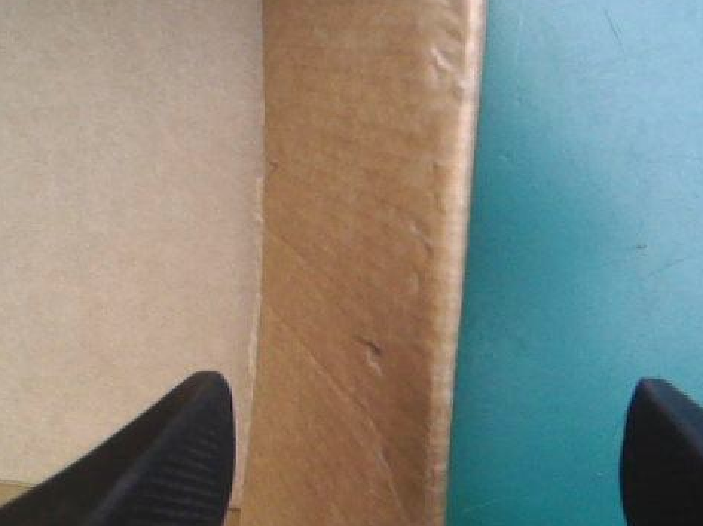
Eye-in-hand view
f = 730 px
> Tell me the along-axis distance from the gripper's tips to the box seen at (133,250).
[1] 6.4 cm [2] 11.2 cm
2
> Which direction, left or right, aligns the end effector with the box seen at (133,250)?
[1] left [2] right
1
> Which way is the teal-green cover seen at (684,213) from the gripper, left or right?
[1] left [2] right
2
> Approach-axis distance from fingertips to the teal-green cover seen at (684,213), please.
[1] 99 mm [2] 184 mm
1
